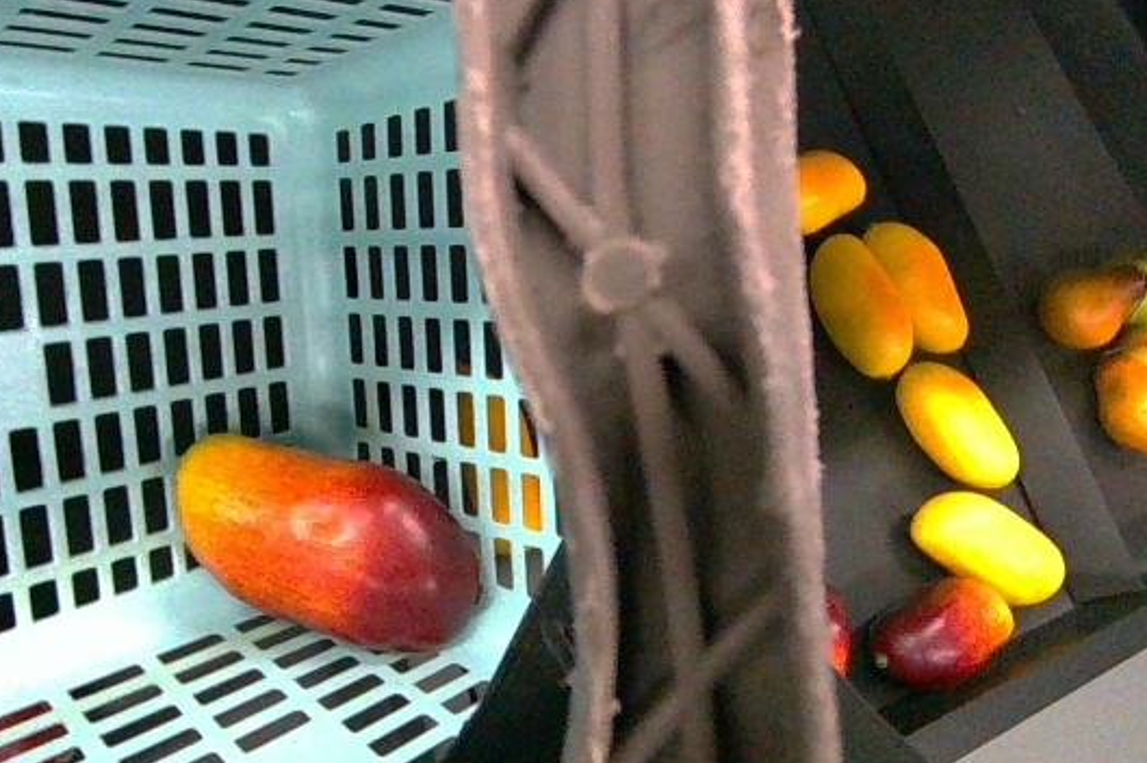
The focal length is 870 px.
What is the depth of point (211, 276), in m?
0.324
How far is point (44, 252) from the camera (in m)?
0.286
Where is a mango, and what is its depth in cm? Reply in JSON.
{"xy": [866, 315], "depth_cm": 63.5}
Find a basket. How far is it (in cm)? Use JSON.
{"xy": [157, 196], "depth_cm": 31.2}
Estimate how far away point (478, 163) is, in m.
0.077
